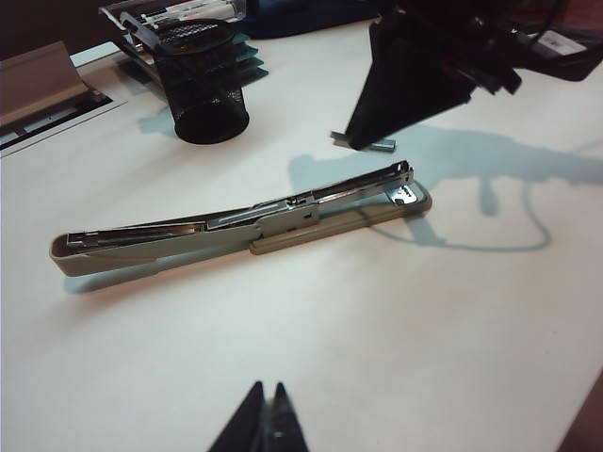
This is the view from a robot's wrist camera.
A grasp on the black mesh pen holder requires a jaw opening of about 76 millimeters.
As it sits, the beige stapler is 45 millimeters tall.
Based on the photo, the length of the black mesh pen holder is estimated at 126 millimeters.
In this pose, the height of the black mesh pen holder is 96 millimeters.
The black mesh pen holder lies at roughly 410 millimeters from the camera.
